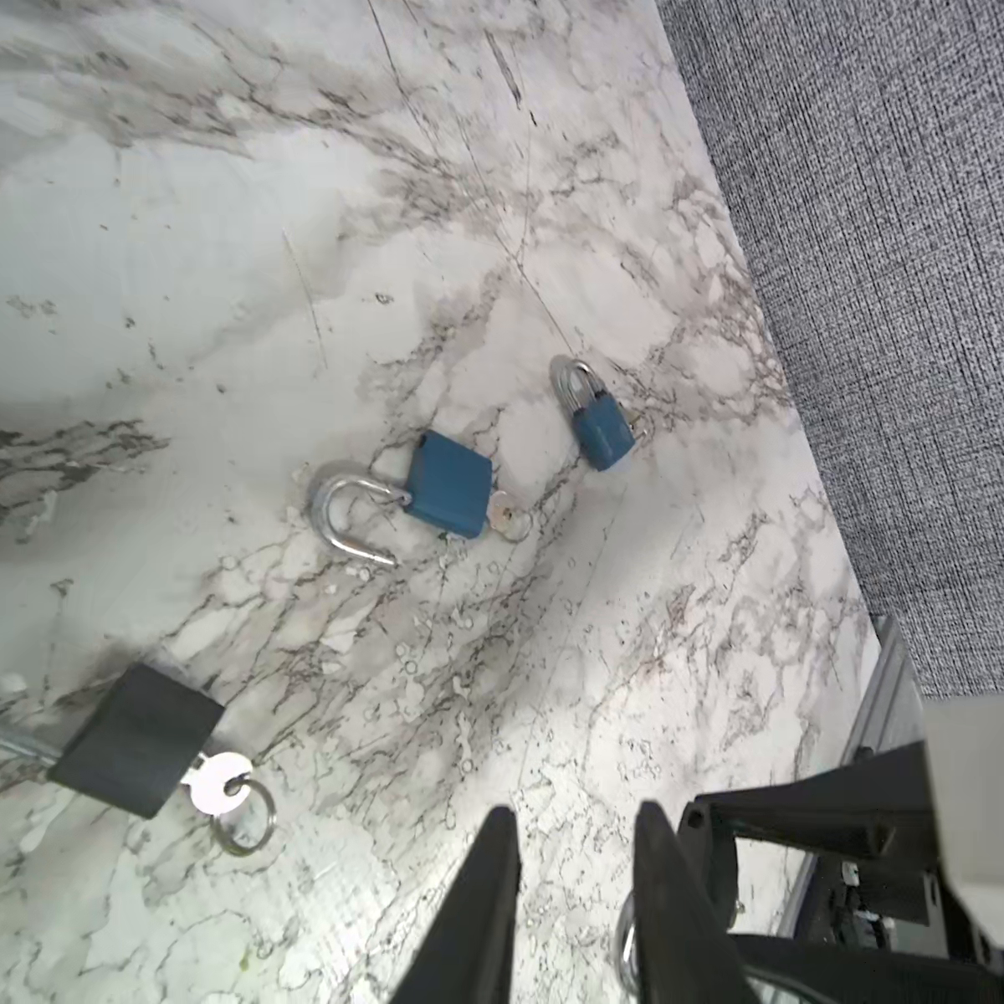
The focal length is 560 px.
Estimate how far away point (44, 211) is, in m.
0.176
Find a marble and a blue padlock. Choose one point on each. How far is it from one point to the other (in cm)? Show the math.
Marble: at (150, 253), depth ≈ 19.5 cm
Blue padlock: at (601, 427), depth ≈ 33.2 cm
Difference across the image ≈ 16.8 cm
Depth difference = 33.2 - 19.5 = 13.7 cm
Total distance = √(difference across the image² + depth difference²) = √(16.8² + 13.7²) = 21.7 cm
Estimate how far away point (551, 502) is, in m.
0.309
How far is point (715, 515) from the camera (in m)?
0.431
